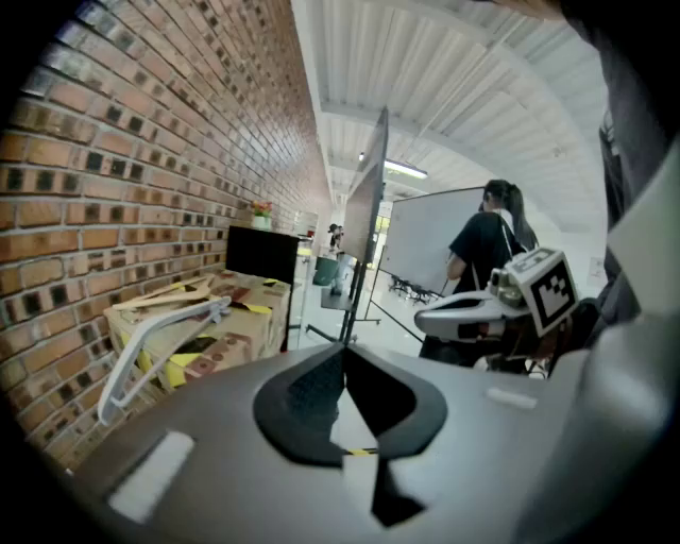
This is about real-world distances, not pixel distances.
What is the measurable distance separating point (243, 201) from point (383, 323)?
2.308m

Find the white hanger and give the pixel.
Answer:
[160,341]

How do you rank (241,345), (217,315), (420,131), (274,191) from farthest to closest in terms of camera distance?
(420,131), (274,191), (217,315), (241,345)

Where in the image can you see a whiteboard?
[425, 239]

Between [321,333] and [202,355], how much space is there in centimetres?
150.0

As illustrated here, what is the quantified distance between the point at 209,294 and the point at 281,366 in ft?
1.849

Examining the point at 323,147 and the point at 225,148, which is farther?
the point at 323,147

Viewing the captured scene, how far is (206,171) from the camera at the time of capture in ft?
1.531

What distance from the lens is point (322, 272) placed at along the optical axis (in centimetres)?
321.2

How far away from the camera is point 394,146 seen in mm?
2341

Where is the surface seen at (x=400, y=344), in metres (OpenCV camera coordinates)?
(0.744, 0.987, 1.885)

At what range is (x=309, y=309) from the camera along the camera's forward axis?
231.1cm

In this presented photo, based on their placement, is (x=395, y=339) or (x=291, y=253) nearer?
(x=291, y=253)

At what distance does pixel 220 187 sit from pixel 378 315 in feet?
8.518

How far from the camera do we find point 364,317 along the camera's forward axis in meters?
2.361

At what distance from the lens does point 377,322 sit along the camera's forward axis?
235.3 cm

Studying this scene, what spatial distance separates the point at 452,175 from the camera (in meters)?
2.713

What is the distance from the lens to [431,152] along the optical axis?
2.198 meters

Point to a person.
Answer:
[488,237]

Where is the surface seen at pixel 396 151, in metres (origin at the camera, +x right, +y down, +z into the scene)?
(1.005, -2.161, 2.486)
